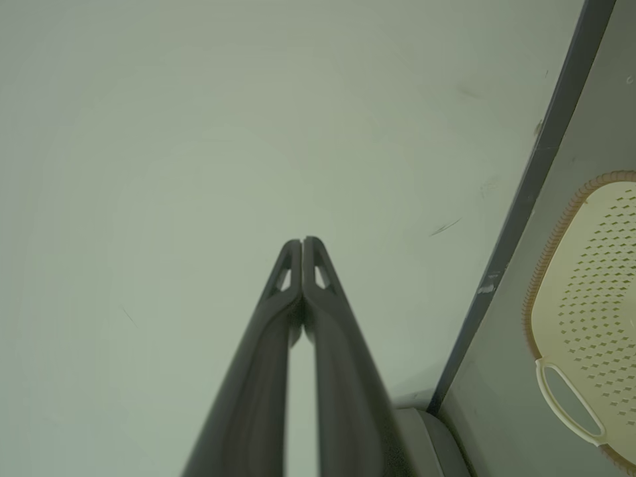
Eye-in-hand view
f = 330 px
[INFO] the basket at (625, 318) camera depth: 42.7 centimetres
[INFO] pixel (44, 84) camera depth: 32.7 centimetres
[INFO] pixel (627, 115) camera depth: 40.3 centimetres
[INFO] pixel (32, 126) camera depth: 34.3 centimetres
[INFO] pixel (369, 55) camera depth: 40.7 centimetres
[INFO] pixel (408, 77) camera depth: 43.5 centimetres
